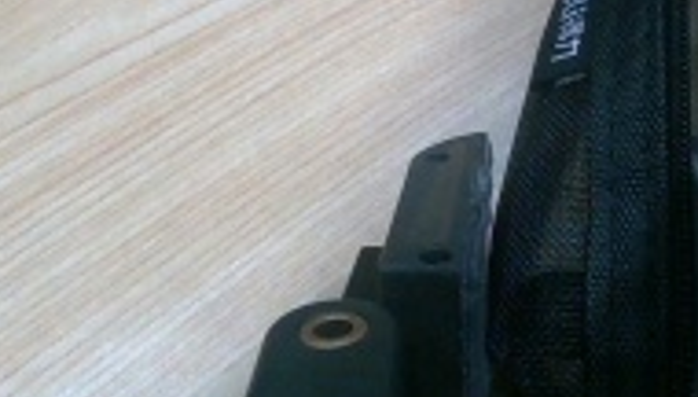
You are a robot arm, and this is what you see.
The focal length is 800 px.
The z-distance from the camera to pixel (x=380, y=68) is 8 in.
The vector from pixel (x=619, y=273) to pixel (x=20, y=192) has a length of 5 in.
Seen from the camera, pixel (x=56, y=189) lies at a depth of 7 in.
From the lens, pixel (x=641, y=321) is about 3 in away.
